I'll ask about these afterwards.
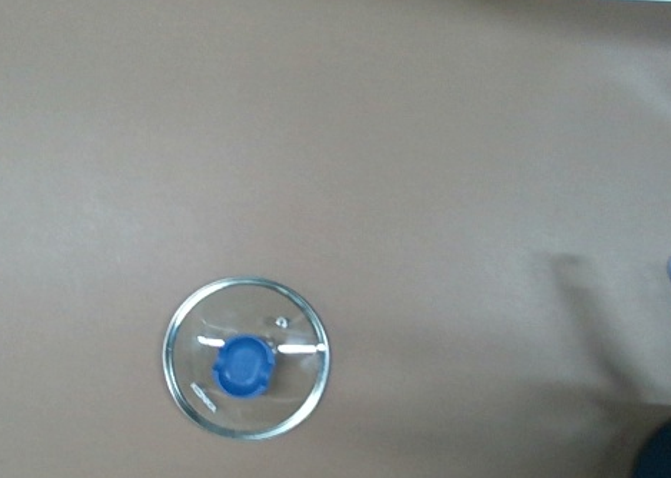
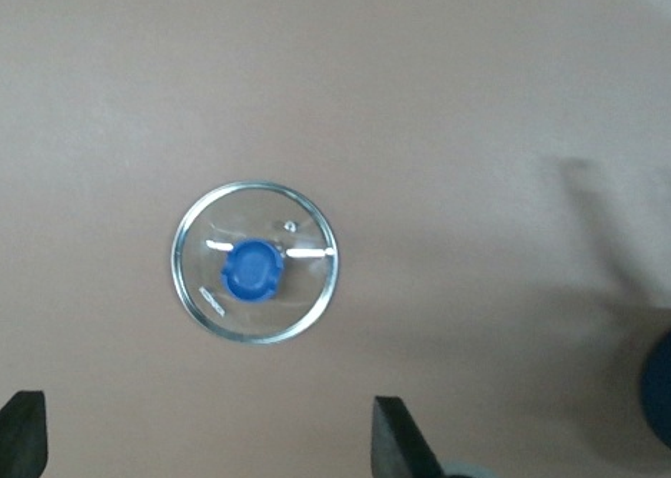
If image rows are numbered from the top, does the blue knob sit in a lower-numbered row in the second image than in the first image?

Yes

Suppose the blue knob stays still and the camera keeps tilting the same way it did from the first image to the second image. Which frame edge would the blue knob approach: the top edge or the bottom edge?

The top edge

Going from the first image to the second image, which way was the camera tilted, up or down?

Down

